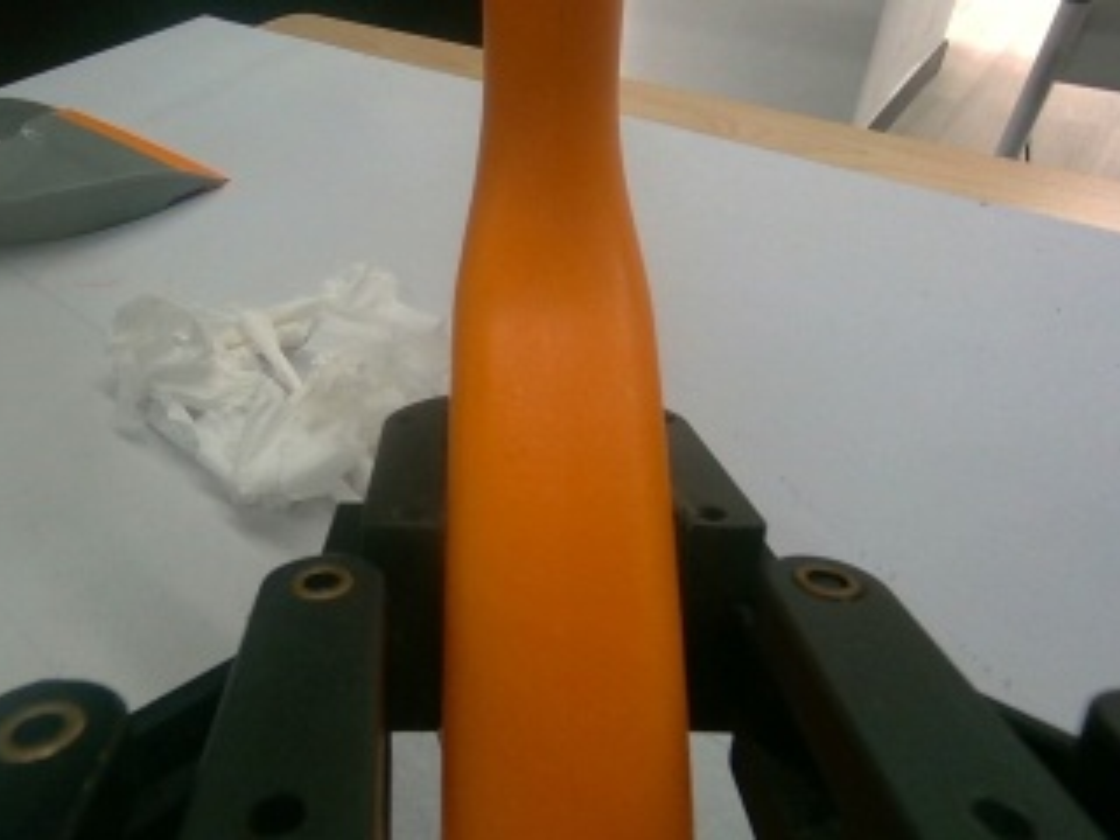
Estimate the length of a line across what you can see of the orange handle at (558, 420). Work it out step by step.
Actual size: about 2.1 cm
Edges: (453, 420), (663, 420)
Size in pixels = 663 - 453 = 210 px
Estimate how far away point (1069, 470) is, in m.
0.233
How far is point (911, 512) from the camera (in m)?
0.225
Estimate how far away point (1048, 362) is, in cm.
26.8
